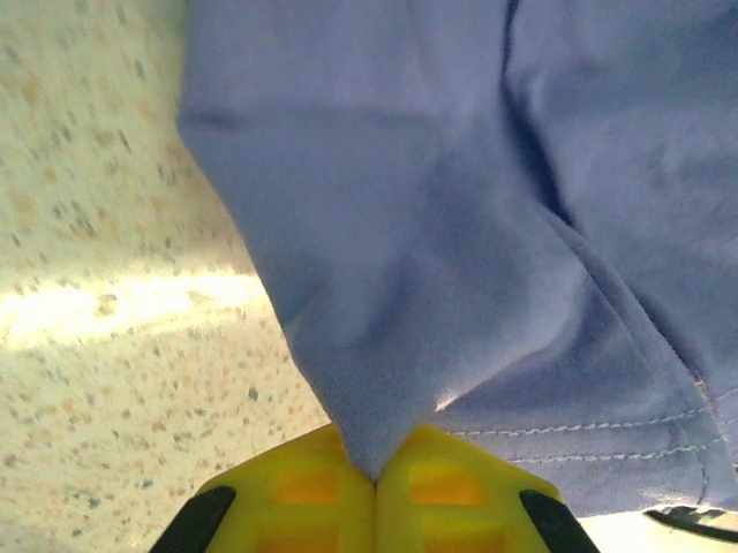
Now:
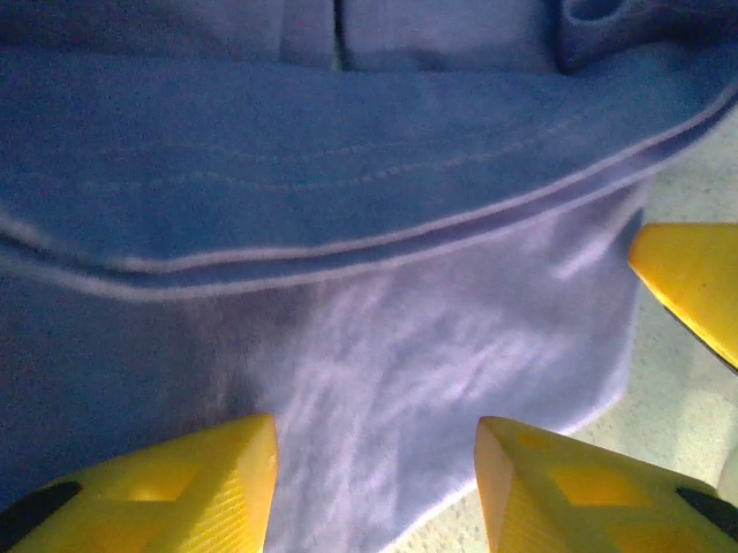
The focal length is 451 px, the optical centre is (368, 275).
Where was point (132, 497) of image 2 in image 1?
on the gripper
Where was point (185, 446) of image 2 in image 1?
on the gripper
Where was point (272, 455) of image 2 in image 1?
moved
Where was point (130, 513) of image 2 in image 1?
on the gripper
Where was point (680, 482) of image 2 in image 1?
on the gripper
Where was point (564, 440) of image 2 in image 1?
on the gripper
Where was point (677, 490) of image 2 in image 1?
on the gripper
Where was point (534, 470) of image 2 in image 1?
on the gripper
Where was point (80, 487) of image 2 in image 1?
on the gripper
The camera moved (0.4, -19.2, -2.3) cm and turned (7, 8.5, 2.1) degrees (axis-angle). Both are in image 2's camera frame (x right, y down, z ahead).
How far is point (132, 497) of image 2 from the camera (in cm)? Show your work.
Match in image 1: it moves with the camera, so can't triangulate
Depth ≈ 6.7 cm
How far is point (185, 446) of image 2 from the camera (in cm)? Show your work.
Match in image 1: it moves with the camera, so can't triangulate
Depth ≈ 7.5 cm
